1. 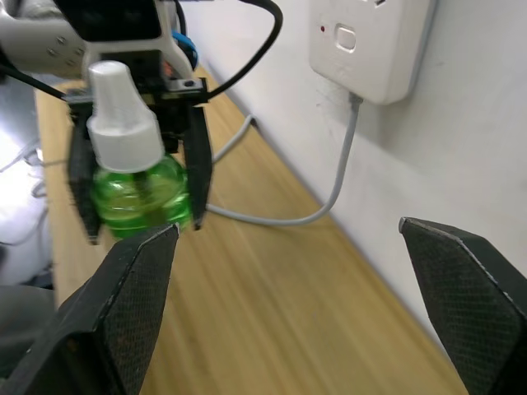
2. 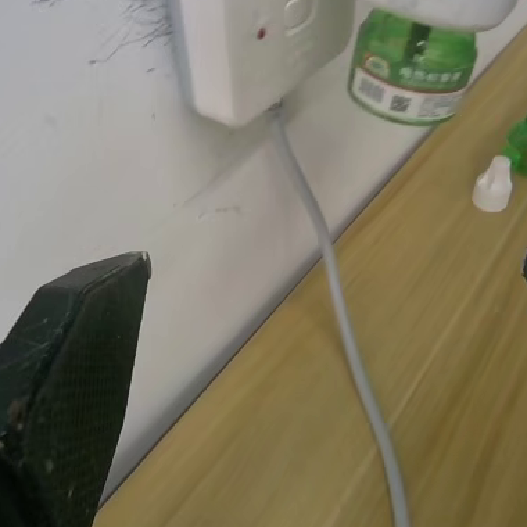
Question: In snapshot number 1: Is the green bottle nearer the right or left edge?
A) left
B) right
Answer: A) left

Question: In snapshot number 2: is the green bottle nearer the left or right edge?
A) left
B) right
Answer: B) right

